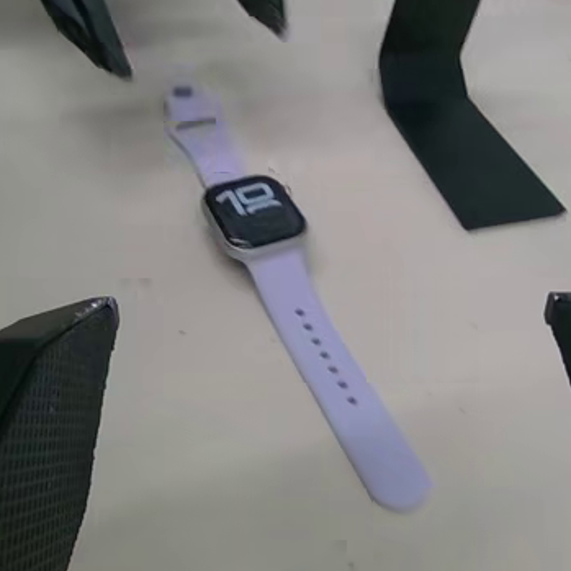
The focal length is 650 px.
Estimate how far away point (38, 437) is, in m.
0.070
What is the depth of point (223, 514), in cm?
17.9
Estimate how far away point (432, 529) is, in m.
0.183
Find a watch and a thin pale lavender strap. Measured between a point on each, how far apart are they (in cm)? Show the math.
Watch: at (259, 226), depth ≈ 24.4 cm
Thin pale lavender strap: at (383, 457), depth ≈ 19.8 cm
Offset across the image ≈ 8.2 cm
Depth offset = 24.4 - 19.8 = 4.6 cm
Straight-line distance = √(offset across the image² + depth offset²) = √(8.2² + 4.6²) = 9.4 cm
